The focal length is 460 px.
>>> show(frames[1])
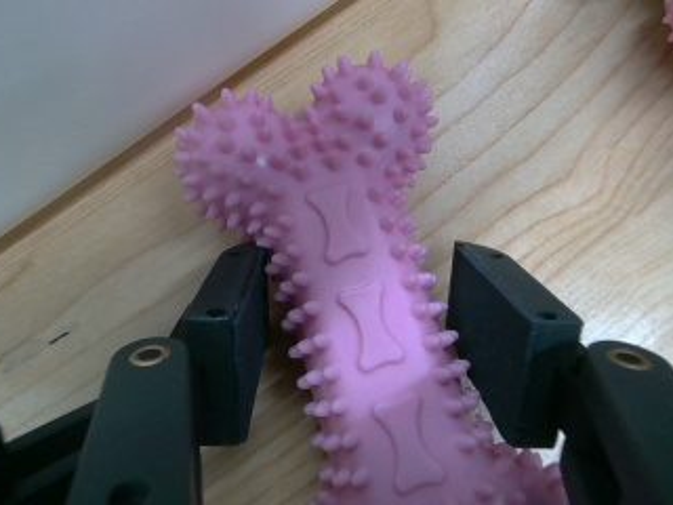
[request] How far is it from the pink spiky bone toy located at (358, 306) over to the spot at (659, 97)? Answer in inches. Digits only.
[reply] 4.5
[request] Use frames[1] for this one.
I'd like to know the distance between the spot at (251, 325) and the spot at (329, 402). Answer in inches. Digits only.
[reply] 0.7
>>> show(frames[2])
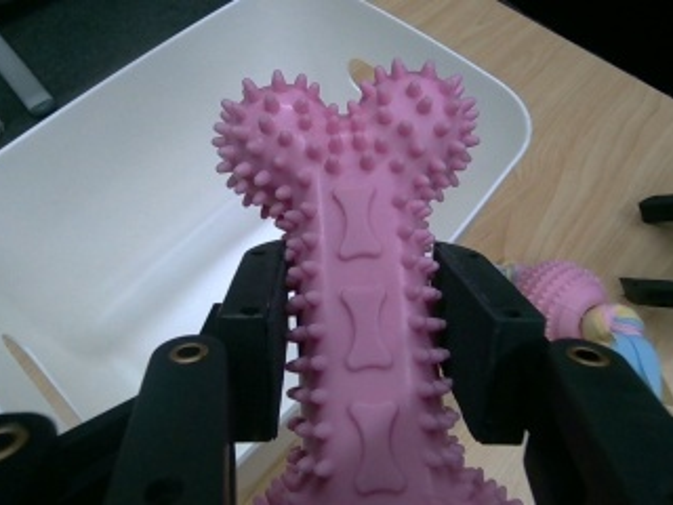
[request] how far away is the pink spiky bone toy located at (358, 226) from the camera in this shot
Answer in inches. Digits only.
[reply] 3.5
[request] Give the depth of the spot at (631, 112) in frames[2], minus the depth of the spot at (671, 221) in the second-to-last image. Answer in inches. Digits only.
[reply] 12.2
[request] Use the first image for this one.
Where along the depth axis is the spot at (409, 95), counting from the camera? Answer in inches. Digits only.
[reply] 3.3
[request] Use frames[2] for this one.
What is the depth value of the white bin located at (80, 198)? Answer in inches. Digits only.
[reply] 10.0
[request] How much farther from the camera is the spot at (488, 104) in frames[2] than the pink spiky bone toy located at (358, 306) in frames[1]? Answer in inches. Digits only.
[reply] 6.7
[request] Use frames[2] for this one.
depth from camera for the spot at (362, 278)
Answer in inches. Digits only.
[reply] 3.3
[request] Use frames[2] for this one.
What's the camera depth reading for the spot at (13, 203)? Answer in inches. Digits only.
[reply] 8.7
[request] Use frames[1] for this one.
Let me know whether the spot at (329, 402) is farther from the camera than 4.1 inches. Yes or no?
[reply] No.
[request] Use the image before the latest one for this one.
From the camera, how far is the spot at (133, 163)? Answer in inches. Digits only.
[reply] 4.7
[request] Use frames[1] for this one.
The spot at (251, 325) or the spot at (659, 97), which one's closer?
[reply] spot at (251, 325)
